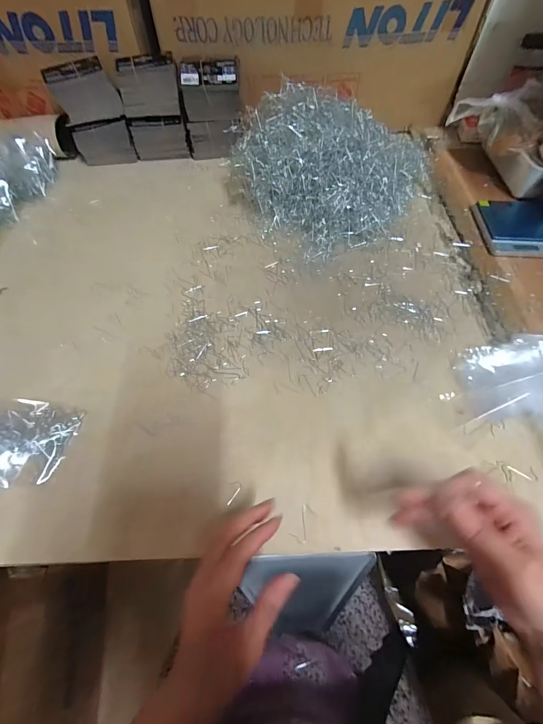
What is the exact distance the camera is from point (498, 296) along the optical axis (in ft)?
1.61

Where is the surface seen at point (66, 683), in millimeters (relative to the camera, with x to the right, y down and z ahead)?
(-399, 626, 646)

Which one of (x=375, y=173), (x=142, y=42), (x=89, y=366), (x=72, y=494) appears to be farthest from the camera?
(x=142, y=42)

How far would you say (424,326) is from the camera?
0.46 metres

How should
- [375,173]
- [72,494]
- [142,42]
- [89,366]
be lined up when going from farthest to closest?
[142,42] > [375,173] > [89,366] > [72,494]

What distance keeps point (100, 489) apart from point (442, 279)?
21.25 inches

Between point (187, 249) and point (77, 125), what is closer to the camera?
point (187, 249)

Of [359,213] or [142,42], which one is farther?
[142,42]

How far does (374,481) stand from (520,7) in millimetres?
840

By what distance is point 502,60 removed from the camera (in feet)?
2.08

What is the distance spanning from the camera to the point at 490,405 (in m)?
0.40

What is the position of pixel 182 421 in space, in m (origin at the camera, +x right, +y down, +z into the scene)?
(-0.105, 0.069, 0.388)

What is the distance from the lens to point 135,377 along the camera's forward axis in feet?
1.36

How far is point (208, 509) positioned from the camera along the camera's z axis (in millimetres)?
336

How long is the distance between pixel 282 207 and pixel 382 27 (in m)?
0.38

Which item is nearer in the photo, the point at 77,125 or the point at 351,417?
the point at 351,417

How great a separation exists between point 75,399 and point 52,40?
0.64 m

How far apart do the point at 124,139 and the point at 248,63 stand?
0.27 meters

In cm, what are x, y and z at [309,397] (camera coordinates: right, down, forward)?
(4.6, 4.3, 40.5)

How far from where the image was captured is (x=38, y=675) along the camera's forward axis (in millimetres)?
637

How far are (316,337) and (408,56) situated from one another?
60.3 centimetres

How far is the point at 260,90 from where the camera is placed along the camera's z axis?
0.65 meters

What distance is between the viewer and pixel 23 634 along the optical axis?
0.56 metres
